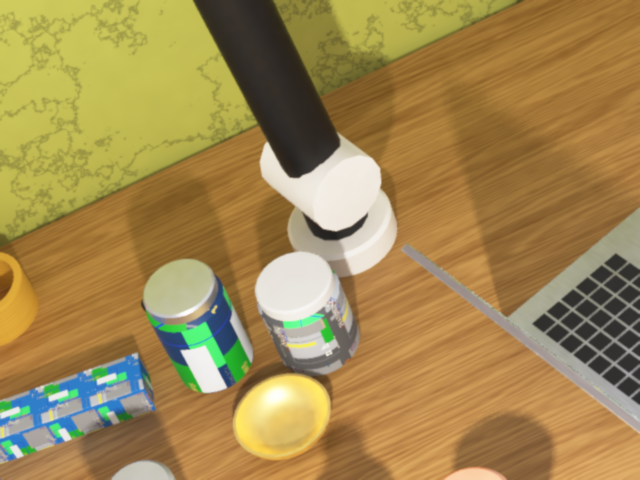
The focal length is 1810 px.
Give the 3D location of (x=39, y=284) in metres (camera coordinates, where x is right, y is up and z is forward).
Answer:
(-0.302, -0.048, 1.953)

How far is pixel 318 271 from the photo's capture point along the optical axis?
1716 mm

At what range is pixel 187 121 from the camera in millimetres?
1997

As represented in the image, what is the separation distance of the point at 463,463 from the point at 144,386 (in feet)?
1.085

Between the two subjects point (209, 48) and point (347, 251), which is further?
point (209, 48)

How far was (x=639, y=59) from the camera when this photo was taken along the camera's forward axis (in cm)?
193.1

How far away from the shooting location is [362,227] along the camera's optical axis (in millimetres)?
1831

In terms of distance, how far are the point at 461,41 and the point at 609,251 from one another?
0.376 m

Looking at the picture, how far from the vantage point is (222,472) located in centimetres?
172.1

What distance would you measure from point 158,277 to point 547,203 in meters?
0.403

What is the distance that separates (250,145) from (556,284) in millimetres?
427

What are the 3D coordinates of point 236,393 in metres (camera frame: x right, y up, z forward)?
(-0.082, -0.151, 1.780)

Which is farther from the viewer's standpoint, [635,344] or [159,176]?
[159,176]

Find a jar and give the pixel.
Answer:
(197,325)

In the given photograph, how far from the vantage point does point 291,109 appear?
5.542 ft

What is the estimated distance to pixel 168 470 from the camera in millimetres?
1587

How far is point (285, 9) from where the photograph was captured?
194.3 cm

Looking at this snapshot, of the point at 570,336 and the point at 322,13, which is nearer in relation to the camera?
the point at 570,336
